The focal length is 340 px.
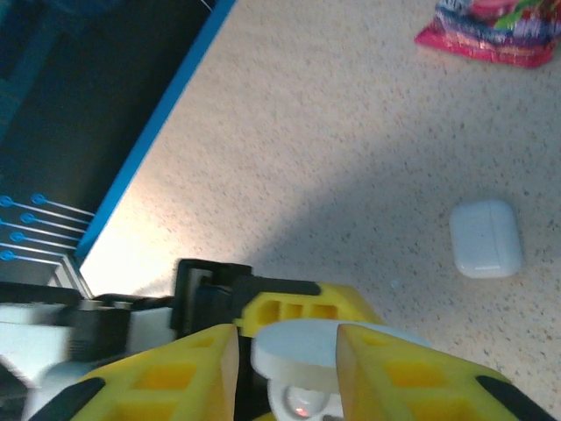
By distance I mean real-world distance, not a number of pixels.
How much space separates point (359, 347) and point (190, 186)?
0.446 meters

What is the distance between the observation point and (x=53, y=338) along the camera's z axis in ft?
0.361

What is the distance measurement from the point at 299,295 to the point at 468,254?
17.3cm

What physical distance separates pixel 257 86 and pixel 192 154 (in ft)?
0.449

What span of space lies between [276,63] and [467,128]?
0.269m

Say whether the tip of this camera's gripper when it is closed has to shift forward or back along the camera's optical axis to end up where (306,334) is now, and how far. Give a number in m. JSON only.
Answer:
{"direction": "forward", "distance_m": 0.021}

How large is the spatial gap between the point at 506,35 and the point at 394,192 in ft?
0.512

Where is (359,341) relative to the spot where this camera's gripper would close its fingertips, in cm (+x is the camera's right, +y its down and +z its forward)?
(1.6, -0.6, -1.5)

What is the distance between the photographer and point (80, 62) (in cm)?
51.4

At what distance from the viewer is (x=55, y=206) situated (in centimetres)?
58.4

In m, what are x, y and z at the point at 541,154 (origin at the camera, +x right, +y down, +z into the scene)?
(0.203, -0.046, 0.265)

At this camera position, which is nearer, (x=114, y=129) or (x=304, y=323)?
(x=304, y=323)

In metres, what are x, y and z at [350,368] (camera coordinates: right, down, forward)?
(0.015, 0.034, 0.075)

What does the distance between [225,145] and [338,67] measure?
0.586 ft

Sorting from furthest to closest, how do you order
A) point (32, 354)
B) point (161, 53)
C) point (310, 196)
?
point (161, 53) → point (310, 196) → point (32, 354)

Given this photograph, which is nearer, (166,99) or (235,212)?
(235,212)

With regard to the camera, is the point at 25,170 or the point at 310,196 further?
the point at 25,170

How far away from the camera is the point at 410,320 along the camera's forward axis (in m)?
0.283

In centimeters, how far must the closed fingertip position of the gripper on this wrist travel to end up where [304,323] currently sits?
3.1

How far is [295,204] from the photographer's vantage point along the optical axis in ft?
1.248

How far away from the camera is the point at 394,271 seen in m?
0.302

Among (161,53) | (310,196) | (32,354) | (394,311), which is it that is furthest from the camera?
(161,53)

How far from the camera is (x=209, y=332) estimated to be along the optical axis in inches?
3.29

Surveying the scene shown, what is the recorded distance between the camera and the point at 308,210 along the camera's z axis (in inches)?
14.54

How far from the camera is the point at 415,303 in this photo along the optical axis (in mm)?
285

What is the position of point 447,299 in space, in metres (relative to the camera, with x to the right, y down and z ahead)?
(0.132, 0.068, 0.272)

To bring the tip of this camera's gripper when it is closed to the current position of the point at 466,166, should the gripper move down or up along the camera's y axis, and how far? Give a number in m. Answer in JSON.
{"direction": "up", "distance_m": 0.076}
